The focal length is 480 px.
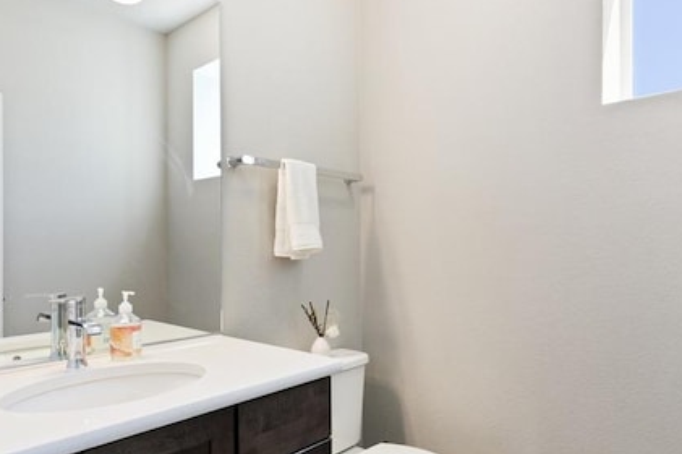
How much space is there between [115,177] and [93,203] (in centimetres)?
10

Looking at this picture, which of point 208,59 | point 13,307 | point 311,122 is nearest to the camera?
point 13,307

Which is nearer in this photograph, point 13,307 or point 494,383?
point 13,307

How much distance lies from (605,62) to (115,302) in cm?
160

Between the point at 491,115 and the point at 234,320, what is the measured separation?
1.14m

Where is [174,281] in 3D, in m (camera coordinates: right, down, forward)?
(-0.51, 0.17, 1.47)

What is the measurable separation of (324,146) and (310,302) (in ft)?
2.05

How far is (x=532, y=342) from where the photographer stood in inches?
61.6

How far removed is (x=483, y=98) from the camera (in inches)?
68.3

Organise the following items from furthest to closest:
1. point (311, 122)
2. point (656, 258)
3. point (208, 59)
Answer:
1. point (311, 122)
2. point (208, 59)
3. point (656, 258)

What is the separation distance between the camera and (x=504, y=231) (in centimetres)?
165

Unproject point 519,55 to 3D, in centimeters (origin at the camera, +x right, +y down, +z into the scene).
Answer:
(60, -57, 165)

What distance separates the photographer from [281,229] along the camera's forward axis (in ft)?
5.57

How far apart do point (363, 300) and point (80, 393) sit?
1.20 metres

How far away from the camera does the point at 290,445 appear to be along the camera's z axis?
108cm

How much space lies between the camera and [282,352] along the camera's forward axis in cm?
131

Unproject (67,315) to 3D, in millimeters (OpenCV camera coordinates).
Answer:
(-667, 218, 1178)

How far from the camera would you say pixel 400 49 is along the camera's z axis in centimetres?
200

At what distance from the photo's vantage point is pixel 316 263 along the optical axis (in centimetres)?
190

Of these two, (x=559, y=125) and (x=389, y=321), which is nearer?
(x=559, y=125)

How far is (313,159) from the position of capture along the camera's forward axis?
6.27ft

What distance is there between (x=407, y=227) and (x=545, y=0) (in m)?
0.90
